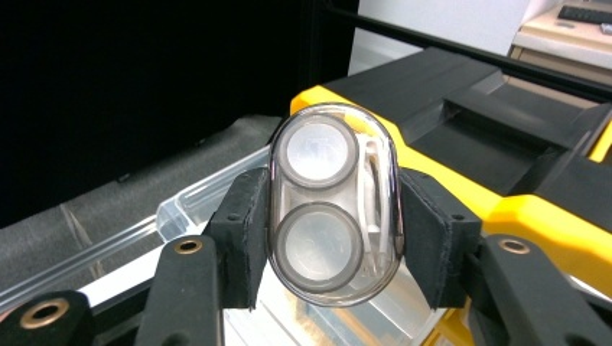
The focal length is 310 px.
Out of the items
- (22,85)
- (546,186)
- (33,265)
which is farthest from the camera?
(33,265)

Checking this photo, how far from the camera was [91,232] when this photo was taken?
130.7 centimetres

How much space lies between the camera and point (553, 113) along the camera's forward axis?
7.54 inches

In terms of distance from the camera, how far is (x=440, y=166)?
0.482ft

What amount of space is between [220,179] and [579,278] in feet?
0.513

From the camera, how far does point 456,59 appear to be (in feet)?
0.799

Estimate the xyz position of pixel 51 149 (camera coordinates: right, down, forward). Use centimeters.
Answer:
(-91.6, -8.4, 112.1)

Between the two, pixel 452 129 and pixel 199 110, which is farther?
pixel 199 110

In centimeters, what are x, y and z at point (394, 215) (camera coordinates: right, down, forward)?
(2.5, 1.2, 8.8)

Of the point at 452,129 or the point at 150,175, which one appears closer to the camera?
the point at 452,129

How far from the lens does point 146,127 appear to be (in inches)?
51.97

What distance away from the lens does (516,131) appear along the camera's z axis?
164 millimetres

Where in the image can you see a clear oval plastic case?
[332,206]

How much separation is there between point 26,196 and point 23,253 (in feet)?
0.794

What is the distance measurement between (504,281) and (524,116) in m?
0.161

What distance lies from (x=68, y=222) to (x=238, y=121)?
991mm

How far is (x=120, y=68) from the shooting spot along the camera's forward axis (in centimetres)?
110.5

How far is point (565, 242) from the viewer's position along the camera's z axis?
111mm
